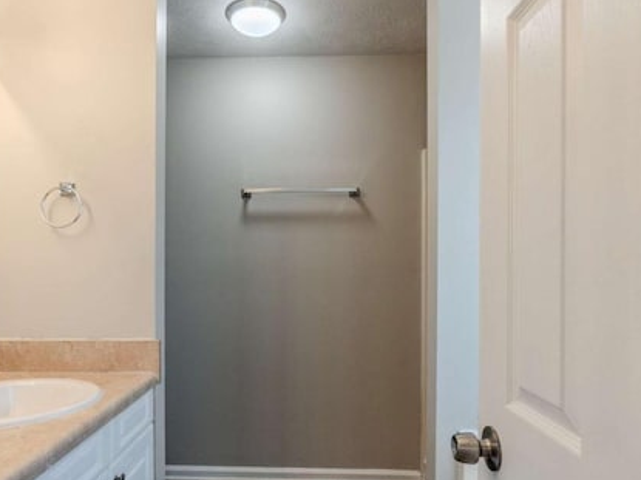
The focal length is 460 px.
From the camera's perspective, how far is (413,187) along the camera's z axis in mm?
2736

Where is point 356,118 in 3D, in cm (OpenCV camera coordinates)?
(20, -70, 276)

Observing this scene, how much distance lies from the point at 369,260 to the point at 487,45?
74.1 inches

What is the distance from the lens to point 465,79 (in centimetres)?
177

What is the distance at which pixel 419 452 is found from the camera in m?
2.62

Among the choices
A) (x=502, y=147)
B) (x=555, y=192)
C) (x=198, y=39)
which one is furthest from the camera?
(x=198, y=39)

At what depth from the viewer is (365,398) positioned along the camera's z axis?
2630mm

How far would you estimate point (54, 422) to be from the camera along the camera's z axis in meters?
1.05

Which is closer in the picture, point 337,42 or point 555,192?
point 555,192

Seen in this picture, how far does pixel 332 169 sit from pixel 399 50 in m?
0.76

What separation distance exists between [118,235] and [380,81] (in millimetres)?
1802

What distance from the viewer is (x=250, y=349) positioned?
263cm

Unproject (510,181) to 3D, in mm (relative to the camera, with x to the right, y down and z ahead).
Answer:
(295, -89, 757)

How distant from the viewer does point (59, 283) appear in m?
1.66

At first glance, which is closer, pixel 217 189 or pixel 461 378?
pixel 461 378

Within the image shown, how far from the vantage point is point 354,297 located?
2673 millimetres

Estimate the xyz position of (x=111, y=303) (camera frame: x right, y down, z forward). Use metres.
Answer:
(-0.79, 0.24, 1.66)

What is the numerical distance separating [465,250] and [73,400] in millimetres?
1423

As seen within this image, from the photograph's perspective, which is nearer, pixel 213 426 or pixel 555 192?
pixel 555 192

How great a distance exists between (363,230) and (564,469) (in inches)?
84.9

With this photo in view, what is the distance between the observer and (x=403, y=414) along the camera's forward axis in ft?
8.65

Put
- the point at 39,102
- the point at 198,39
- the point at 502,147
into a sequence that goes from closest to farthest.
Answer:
the point at 502,147
the point at 39,102
the point at 198,39

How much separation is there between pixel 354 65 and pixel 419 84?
0.39 m
